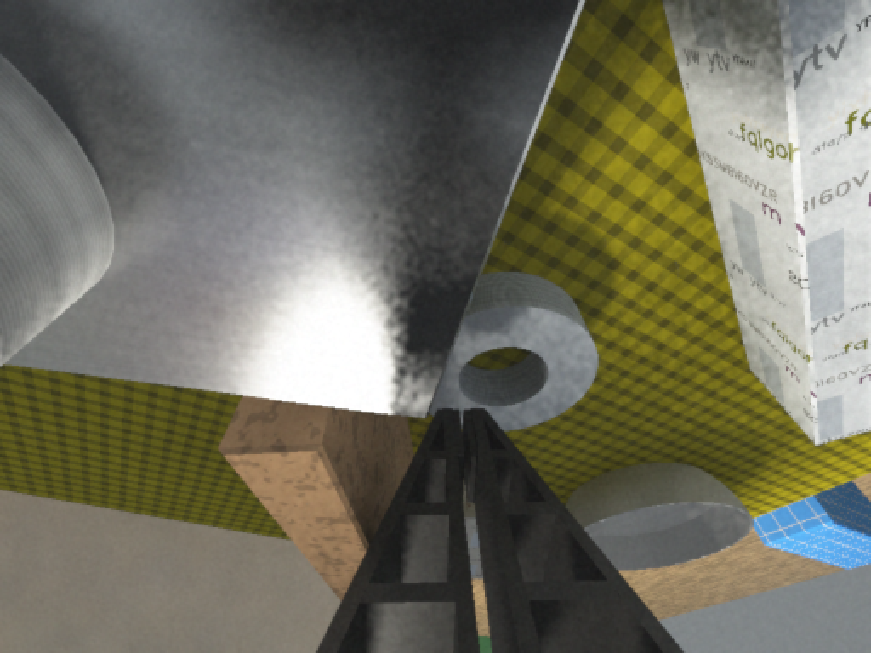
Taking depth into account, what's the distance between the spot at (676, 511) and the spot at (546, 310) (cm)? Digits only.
21.1
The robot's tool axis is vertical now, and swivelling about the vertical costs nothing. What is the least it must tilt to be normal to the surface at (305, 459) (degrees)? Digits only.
1
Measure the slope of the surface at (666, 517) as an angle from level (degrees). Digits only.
0
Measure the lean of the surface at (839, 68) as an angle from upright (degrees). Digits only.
90
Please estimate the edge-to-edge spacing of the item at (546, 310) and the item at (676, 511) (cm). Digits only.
8.8
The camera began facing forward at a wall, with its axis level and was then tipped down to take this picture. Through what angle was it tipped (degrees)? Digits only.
49
